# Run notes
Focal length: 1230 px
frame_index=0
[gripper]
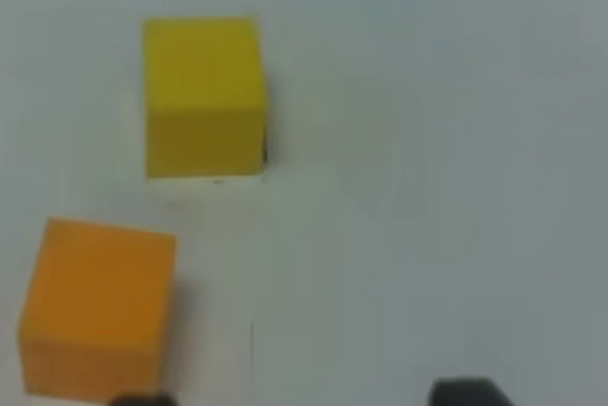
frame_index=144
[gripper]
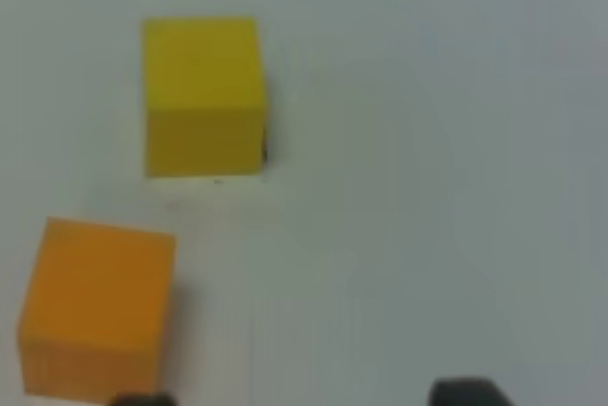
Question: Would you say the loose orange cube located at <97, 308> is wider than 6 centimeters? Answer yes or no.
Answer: no

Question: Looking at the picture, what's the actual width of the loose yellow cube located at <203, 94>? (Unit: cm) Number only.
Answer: 4.0

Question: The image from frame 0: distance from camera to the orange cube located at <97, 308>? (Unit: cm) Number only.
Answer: 35.4

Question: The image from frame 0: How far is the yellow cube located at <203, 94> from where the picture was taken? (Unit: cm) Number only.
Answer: 40.2

